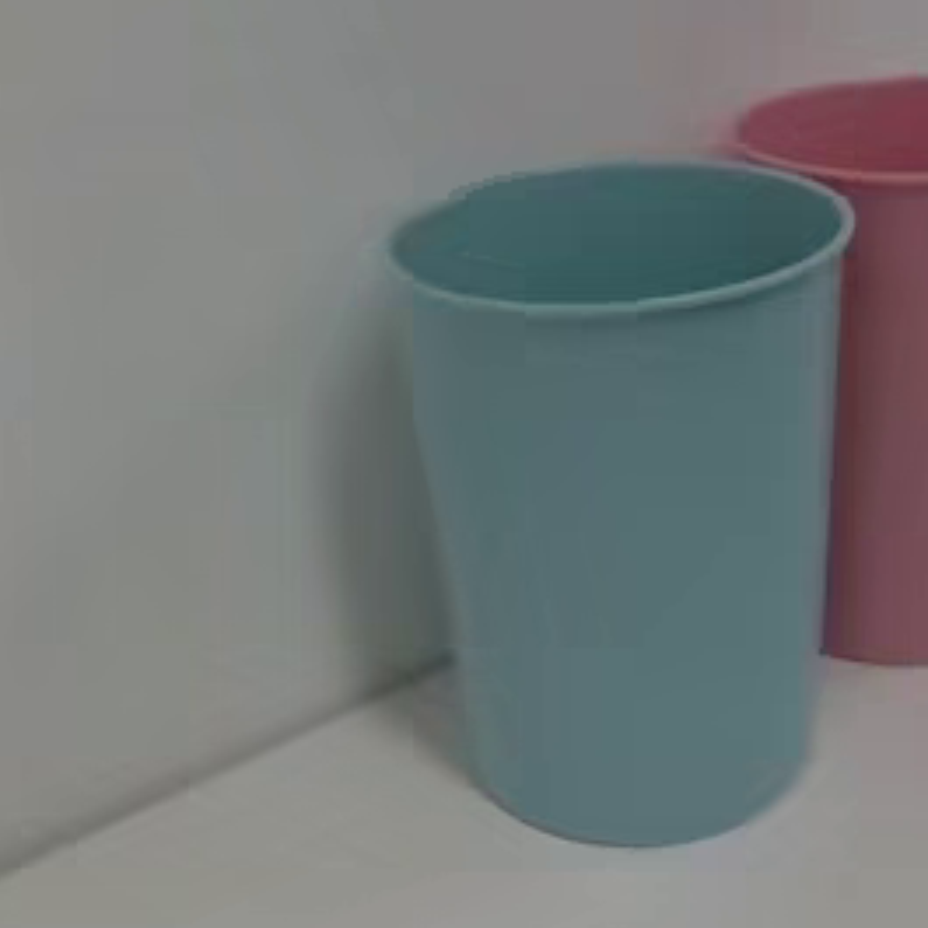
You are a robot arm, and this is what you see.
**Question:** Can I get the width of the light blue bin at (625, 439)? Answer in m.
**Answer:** Somewhere near 0.139 m.

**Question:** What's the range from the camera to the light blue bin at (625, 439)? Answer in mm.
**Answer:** Its depth is about 435 mm.

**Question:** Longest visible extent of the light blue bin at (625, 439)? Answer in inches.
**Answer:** 10.5 in or so.

